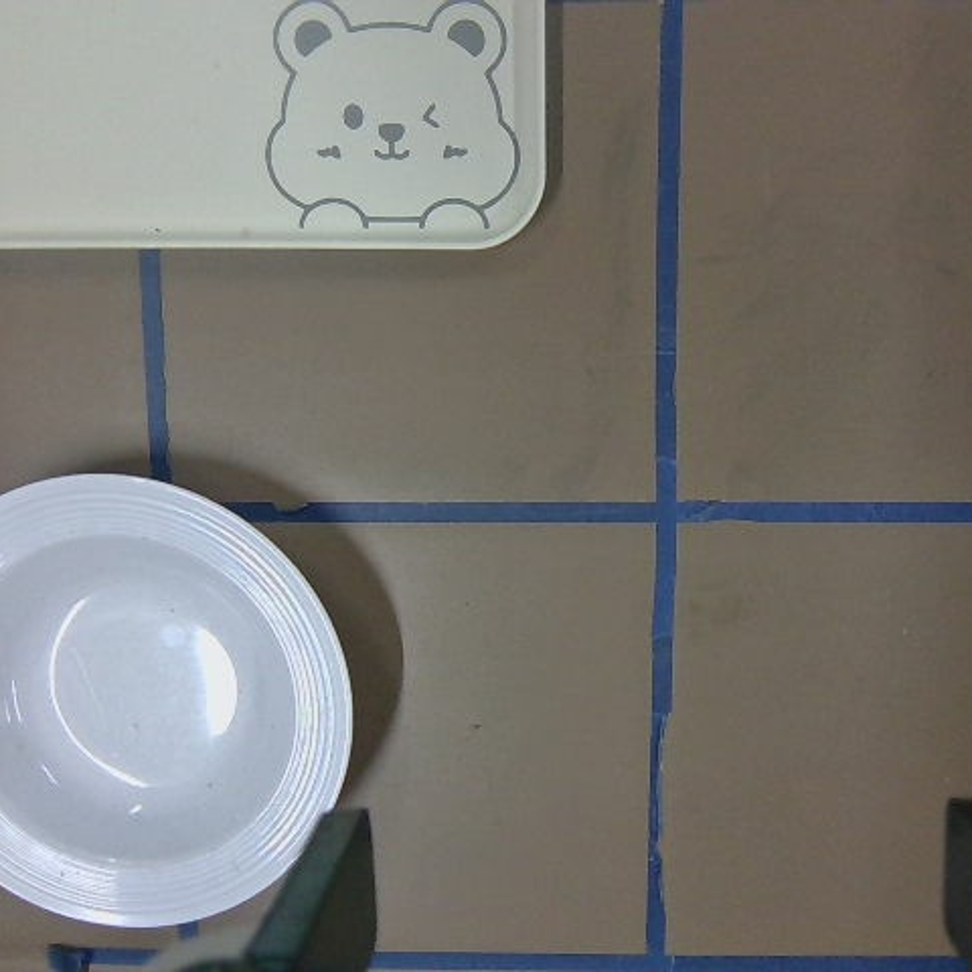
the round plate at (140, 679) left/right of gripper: left
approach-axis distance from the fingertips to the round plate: 30.2 cm
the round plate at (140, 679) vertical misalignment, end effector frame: down: 6.6 cm
